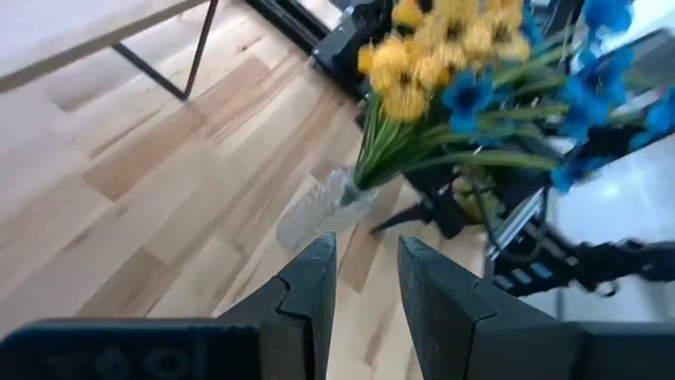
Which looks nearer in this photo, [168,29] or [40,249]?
[40,249]

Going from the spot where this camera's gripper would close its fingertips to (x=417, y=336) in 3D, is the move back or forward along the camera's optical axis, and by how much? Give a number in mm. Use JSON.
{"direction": "back", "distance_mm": 23}

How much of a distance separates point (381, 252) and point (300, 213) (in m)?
0.136

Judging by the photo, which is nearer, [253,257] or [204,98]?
[253,257]

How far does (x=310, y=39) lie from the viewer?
1.848ft

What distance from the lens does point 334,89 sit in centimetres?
56.3

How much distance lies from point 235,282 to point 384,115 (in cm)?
21.7

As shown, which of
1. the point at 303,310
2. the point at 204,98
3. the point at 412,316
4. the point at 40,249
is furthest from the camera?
the point at 204,98

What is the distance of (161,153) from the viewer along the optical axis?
0.357 m

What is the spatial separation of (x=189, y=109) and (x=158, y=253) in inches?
6.97

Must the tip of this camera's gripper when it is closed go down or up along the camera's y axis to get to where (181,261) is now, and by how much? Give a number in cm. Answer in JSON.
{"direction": "down", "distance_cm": 4.5}

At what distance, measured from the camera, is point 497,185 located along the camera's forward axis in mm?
370

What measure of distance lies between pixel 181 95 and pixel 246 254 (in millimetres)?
206

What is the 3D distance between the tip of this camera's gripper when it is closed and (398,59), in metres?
0.145

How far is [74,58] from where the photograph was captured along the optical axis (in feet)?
0.677

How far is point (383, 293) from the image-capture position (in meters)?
0.424

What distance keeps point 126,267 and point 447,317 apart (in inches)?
12.14

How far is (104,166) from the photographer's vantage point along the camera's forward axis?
322mm

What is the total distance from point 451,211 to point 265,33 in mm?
391

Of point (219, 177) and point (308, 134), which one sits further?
point (308, 134)

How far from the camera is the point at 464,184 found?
0.478 metres

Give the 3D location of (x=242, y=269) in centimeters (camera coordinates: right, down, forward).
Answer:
(-9.9, 7.8, 34.7)

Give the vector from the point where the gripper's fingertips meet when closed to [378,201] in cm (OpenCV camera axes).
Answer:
(4.5, -0.7, 38.6)

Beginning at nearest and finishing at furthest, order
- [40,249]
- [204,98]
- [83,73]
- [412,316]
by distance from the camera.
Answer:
[412,316] < [40,249] < [83,73] < [204,98]

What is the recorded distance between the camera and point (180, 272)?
0.315 meters

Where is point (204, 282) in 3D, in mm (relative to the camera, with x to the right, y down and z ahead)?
(-128, 85, 321)

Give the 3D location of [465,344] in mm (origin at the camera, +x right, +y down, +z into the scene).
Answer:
(23, 28, 62)
